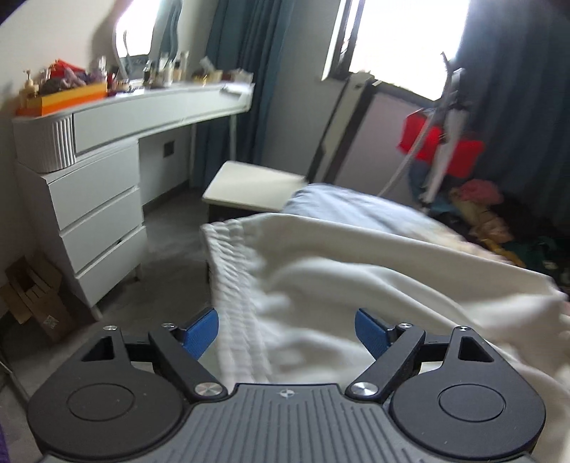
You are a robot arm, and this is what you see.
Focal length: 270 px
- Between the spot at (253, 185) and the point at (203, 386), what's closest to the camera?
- Looks like the point at (203, 386).
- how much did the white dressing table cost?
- can't tell from a photo
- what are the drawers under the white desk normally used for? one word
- storage
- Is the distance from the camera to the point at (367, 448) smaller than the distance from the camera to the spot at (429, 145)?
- yes
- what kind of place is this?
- it looks like a bedroom with a bed and a white dressing table.
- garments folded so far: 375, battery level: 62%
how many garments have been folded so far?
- 375 garments have been folded so far.
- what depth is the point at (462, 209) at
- Somewhere near 1.149 meters.
